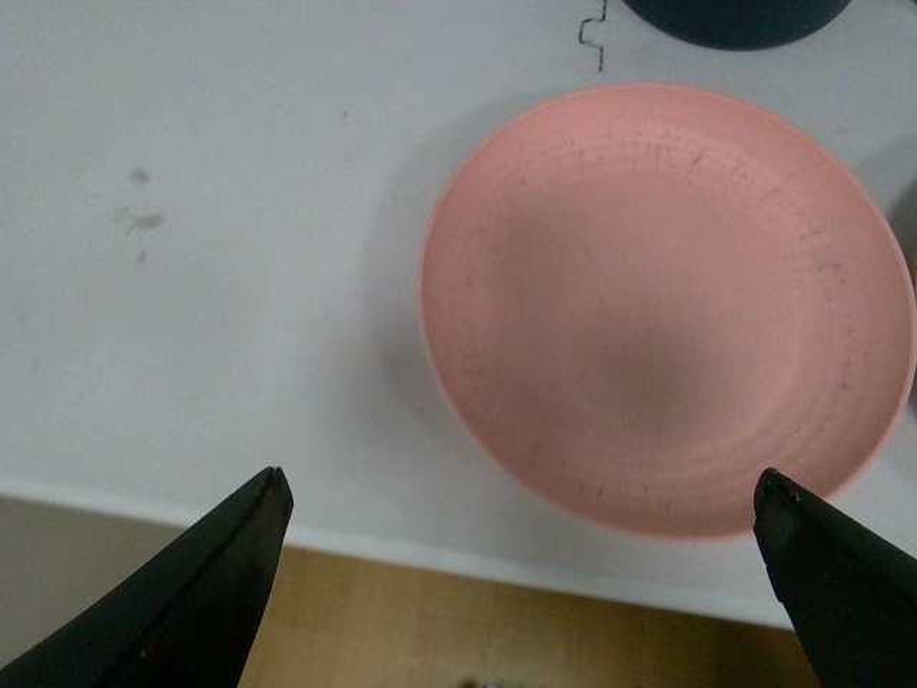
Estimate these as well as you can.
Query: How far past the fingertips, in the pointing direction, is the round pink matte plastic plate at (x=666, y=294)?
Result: Approx. 7.3 in.
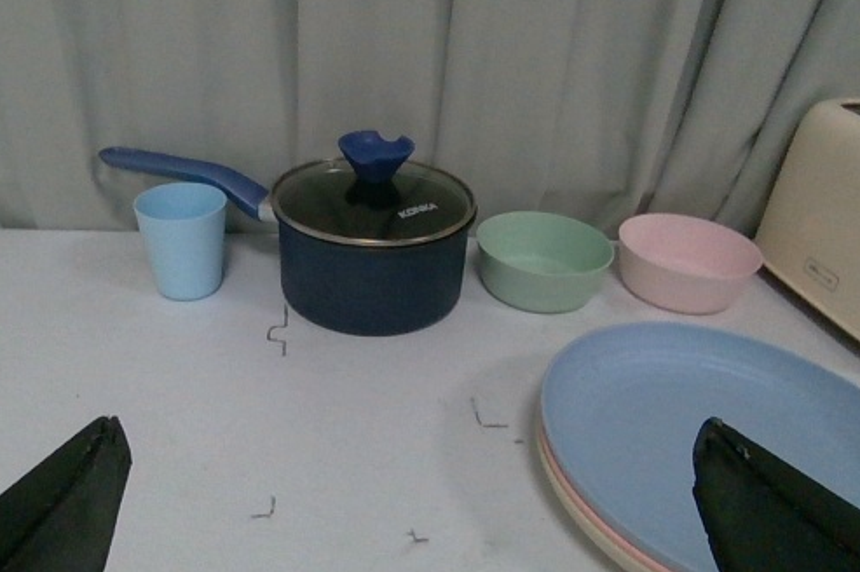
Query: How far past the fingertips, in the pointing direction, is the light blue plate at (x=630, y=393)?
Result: Approx. 11.9 in.
